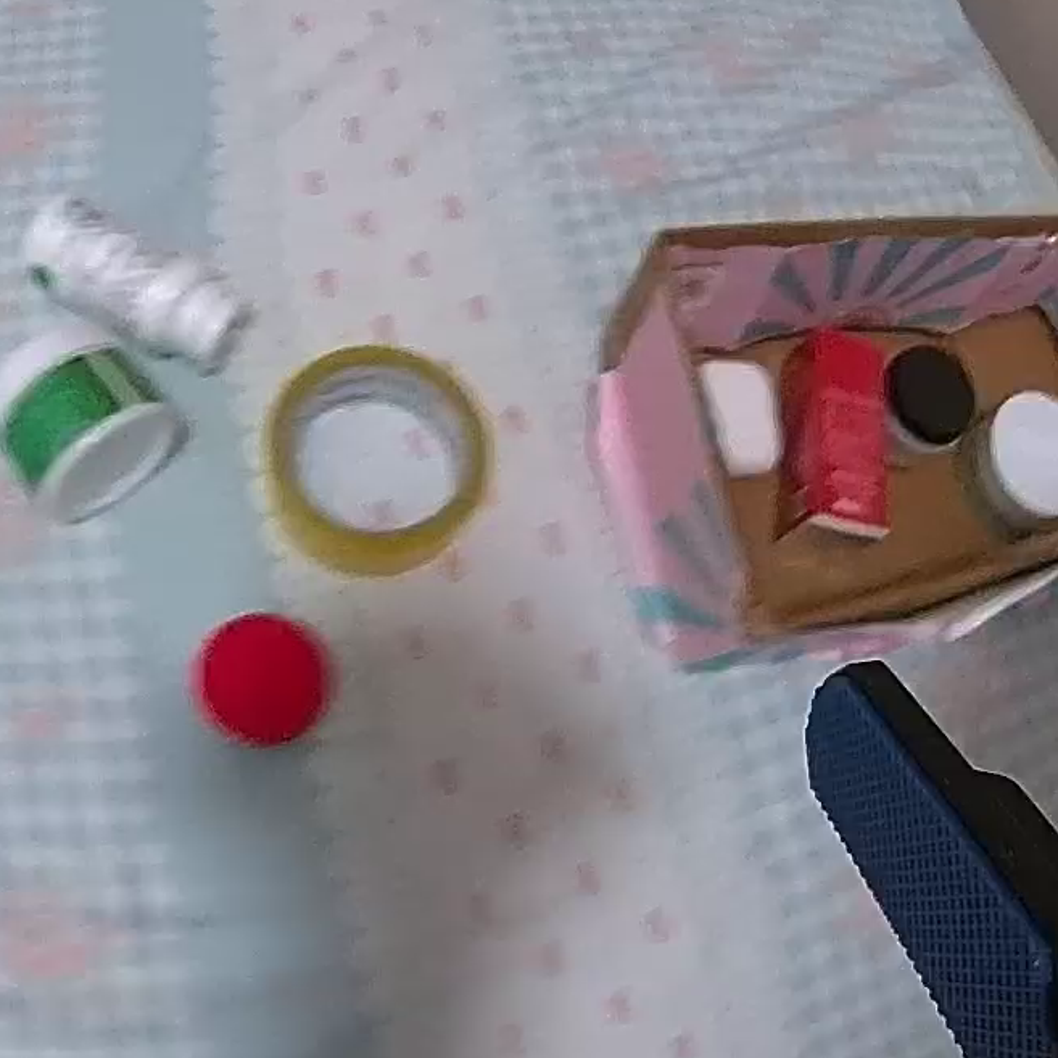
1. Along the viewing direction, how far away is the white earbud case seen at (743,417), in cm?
The depth is 45.3 cm.
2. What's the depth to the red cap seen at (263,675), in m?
Looks like 0.369 m.
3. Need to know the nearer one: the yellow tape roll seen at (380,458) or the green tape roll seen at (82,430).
The closer one is the green tape roll.
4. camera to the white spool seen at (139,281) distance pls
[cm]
That's 43.8 cm.
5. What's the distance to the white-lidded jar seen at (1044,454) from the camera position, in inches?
I'd say 17.0 in.
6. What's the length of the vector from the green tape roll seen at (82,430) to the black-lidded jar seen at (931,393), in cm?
Close to 39.8 cm.
